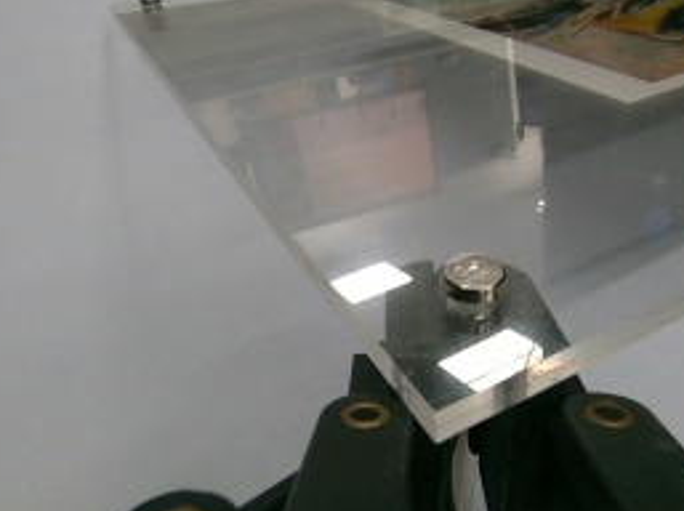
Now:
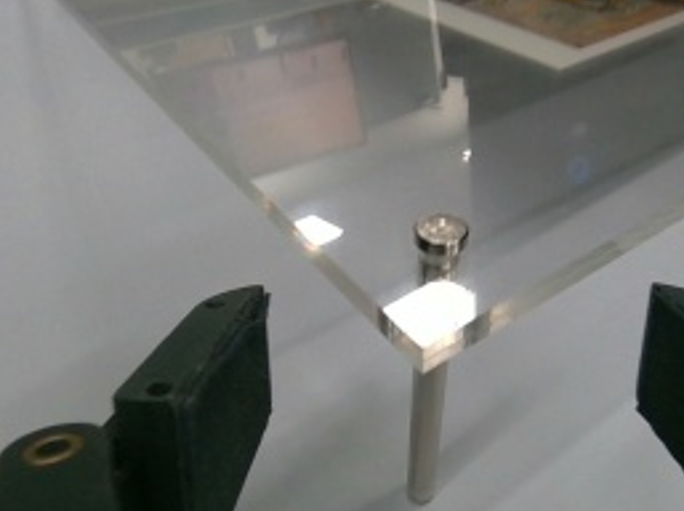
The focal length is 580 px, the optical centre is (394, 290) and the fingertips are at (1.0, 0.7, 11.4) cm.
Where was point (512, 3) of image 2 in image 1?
[580, 39]
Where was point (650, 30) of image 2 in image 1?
out of view
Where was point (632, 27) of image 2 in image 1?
out of view
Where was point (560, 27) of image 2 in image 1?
[632, 62]
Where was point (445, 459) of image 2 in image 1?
out of view
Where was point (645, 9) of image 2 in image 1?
out of view
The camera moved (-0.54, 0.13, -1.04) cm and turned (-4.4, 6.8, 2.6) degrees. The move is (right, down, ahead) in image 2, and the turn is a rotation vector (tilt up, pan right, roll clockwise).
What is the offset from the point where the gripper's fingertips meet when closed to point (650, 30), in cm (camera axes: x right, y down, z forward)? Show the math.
In image 1: out of view, so can't triangulate
Depth ~ 15.6 cm
Right of the camera ~ 7.0 cm
Down from the camera ~ -7.1 cm
Offset = (right, down, depth) - fingertips = (7.0, -7.1, 15.6) - (1.0, 0.7, 11.4) = (6.0, -7.8, 4.2) cm
Between the fingers? no
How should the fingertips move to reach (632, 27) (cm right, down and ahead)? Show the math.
In image 1: out of view, so can't triangulate
Depth ~ 15.7 cm
Right of the camera = (x - centre x) * depth / focal length = (632 - 394) * 15.7 / 580 = 6.4 cm
Down from the camera = (y - centre y) * depth / focal length = (27 - 290) * 15.7 / 580 = -7.1 cm
Offset = (right, down, depth) - fingertips = (6.4, -7.1, 15.7) - (1.0, 0.7, 11.4) = (5.4, -7.8, 4.3) cm
Between the fingers? no
